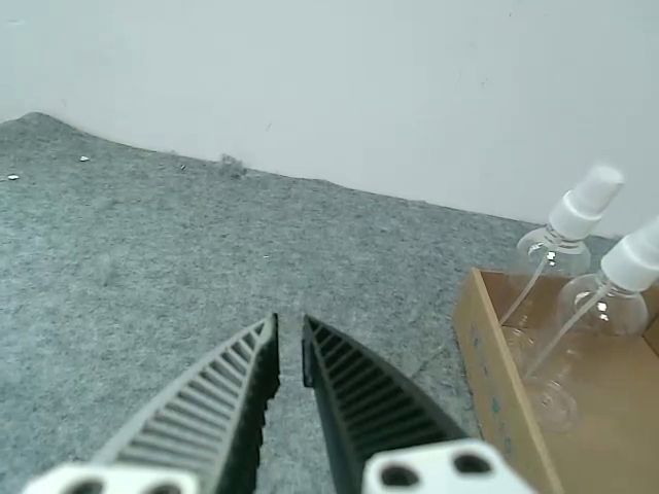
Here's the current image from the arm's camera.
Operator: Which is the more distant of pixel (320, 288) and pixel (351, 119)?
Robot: Measured from the camera, the farther of pixel (320, 288) and pixel (351, 119) is pixel (351, 119).
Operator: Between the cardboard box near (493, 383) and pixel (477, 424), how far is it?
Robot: The 3D distance between pixel (477, 424) and the cardboard box near (493, 383) comes to 3.5cm.
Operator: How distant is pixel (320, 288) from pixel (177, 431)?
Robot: Measured point to point, pixel (177, 431) and pixel (320, 288) are 27.9cm apart.
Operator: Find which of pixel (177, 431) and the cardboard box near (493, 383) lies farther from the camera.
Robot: Of pixel (177, 431) and the cardboard box near (493, 383), the more distant from the viewpoint is the cardboard box near (493, 383).
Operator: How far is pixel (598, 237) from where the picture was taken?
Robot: The z-distance from the camera to pixel (598, 237) is 46.9cm.
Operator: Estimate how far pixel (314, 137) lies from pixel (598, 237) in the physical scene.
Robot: The straight-line distance between pixel (598, 237) and pixel (314, 137) is 30.5cm.
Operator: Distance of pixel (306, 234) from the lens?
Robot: Pixel (306, 234) has a depth from the camera of 42.0cm.
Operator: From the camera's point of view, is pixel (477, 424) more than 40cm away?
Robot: No.
